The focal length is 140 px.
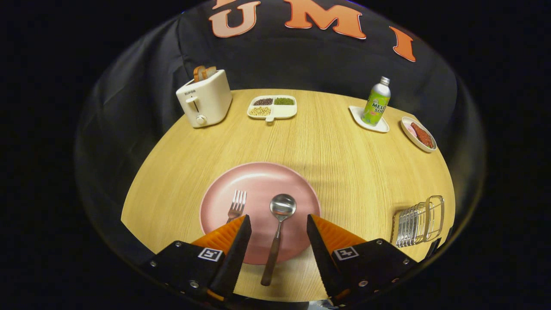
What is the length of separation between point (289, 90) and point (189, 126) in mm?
473

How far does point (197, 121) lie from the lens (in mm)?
380

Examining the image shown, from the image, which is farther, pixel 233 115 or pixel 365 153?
pixel 233 115

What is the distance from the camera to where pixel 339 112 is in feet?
1.47

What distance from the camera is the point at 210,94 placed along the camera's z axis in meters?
0.32

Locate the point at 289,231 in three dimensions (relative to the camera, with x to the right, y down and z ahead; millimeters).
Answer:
(18, 138, 213)

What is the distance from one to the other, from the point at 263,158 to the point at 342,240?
0.27 meters

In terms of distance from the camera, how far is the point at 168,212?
23.3 centimetres

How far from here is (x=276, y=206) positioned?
0.779ft

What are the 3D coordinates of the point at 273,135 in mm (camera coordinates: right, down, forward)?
(-13, -79, 378)

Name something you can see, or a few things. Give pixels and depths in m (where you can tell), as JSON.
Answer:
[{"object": "small dish", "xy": [419, 134]}, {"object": "small white coaster", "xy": [358, 116], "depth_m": 0.419}]

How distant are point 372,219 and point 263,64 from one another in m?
0.83

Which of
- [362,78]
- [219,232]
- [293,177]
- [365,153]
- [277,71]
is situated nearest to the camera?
[219,232]

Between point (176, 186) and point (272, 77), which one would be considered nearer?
point (176, 186)

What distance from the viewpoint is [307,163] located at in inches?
12.29

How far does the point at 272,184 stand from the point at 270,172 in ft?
0.10

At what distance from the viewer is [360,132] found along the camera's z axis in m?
0.37

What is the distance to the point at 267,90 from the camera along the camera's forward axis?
0.60 metres
